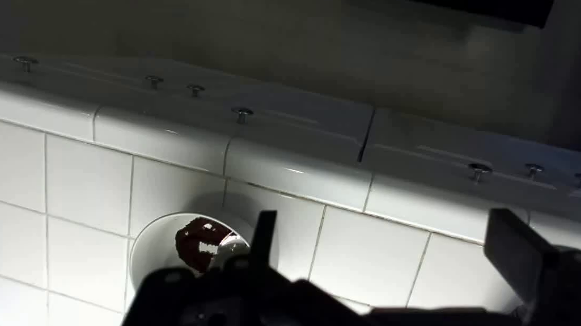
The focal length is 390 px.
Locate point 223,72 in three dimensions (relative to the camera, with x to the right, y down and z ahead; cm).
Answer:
(-21.3, -29.0, 126.7)

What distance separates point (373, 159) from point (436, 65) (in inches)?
36.54

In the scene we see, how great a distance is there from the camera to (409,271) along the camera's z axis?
1.339 feet

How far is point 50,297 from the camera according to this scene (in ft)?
1.74

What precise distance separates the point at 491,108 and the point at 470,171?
876 mm

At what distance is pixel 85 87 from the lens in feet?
1.79

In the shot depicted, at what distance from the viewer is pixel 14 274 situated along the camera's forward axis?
0.54 metres

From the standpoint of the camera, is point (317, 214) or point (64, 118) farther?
point (64, 118)

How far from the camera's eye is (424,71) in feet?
4.09

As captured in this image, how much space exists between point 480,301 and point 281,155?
0.859 ft

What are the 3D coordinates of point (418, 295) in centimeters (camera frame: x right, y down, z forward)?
(14.0, 14.5, 41.3)

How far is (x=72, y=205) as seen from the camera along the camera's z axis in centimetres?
48.3

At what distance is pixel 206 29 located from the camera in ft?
4.52

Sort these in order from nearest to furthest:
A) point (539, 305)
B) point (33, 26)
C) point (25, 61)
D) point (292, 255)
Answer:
point (539, 305), point (292, 255), point (25, 61), point (33, 26)

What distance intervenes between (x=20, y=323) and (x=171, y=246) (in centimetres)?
29.9

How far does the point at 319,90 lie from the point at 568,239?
3.408 feet

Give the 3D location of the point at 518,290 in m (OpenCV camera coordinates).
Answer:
(0.080, 0.045, 0.131)

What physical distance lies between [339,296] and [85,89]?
41.7cm

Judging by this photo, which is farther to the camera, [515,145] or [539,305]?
[515,145]

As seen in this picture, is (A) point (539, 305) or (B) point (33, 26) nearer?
(A) point (539, 305)

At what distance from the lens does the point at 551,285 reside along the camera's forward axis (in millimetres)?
92

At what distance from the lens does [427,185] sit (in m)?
0.39

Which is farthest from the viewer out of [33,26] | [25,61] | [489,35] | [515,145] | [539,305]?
[33,26]
